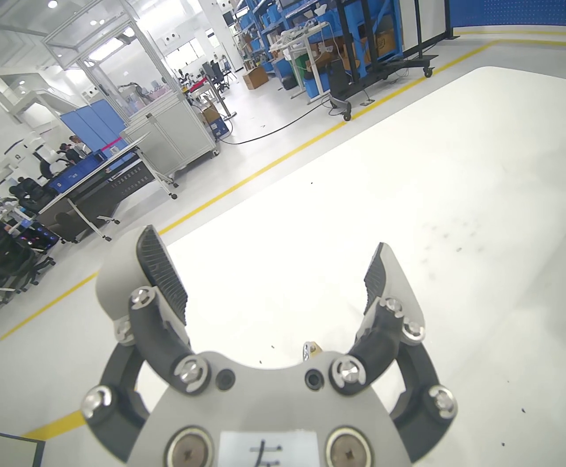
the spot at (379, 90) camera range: 2.2 metres
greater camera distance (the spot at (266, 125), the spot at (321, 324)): The spot at (266, 125)
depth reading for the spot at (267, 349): 0.3 metres
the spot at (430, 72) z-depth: 2.0 metres
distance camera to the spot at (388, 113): 1.9 metres
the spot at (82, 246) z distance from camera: 2.9 metres
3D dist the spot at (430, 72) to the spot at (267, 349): 2.9 metres
